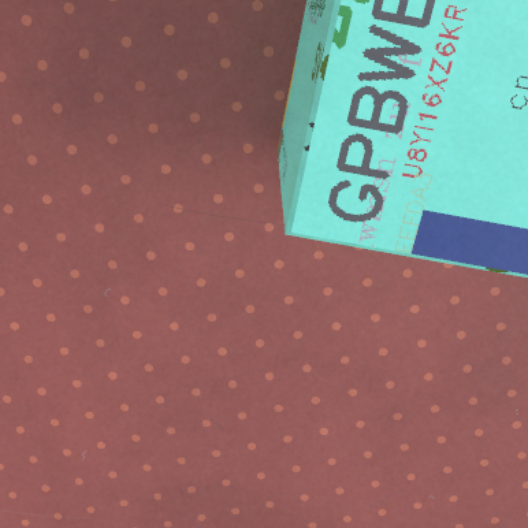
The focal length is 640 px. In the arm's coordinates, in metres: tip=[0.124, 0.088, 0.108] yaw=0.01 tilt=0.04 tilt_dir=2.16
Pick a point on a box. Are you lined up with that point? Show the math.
Box: at (484, 71)
Spot straight below the gripper: (257, 244)
Error right in the image: about 0.034 m
Error up in the image: about 0.052 m
Image right, in the arm's axes = (cos(yaw), sin(yaw)) = (cos(0.01), sin(0.01)) = (1.000, 0.010)
Image up, in the arm's axes = (-sin(yaw), cos(yaw)) = (-0.010, 1.000)
Move = error right * image right + error up * image up = 0.034 * (1.000, 0.010) + 0.052 * (-0.010, 1.000) = (0.033, 0.052) m
Target = tip + move = (0.124, 0.088) + (0.033, 0.052) = (0.157, 0.140) m
Distance to move = sqrt(0.033^2 + 0.052^2) = 0.062 m
Lined up (within 0.02 m)? 0.062 >= 0.02, so no
